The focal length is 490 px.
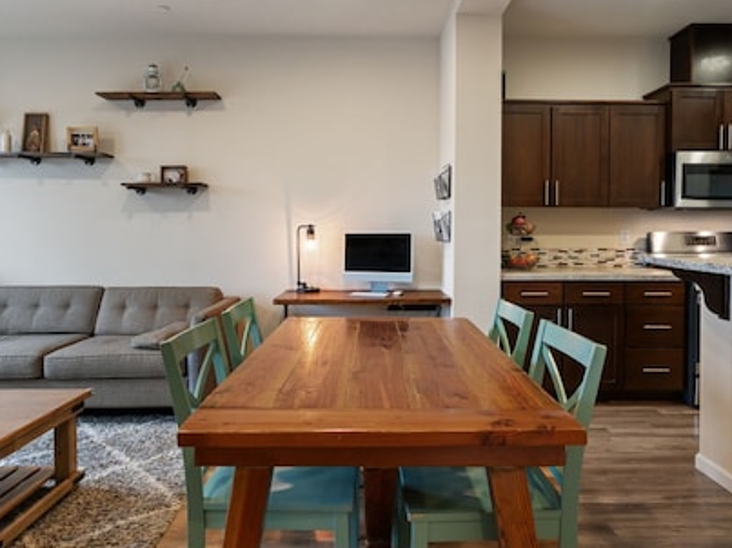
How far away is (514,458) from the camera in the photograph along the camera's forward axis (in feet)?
3.48

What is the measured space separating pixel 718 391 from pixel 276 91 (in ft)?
11.6

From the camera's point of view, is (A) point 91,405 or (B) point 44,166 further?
(B) point 44,166

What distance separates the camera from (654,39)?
3.77m

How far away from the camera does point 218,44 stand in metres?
3.85

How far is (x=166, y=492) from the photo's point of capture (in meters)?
2.34

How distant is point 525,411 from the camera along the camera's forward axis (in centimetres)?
112

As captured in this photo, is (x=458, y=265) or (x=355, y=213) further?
(x=355, y=213)

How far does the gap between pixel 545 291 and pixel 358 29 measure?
94.9 inches

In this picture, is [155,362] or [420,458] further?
[155,362]

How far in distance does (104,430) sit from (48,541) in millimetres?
1109

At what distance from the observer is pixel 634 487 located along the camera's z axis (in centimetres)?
235

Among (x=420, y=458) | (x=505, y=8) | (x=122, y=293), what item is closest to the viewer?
(x=420, y=458)

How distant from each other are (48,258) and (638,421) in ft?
14.8

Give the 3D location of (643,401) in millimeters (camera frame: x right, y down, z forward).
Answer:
(1997, 904, 3492)

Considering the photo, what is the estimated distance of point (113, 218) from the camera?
398 cm

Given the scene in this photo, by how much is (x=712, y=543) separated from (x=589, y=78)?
10.8 ft

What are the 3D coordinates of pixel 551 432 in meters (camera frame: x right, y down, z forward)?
(0.39, 0.33, 1.03)

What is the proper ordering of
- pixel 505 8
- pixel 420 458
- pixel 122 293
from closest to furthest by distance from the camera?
pixel 420 458, pixel 505 8, pixel 122 293

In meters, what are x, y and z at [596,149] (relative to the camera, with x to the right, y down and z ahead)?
(1.74, -0.95, 3.56)

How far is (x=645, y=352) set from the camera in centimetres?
342

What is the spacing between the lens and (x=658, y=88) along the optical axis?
376cm

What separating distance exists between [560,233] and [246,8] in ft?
9.61
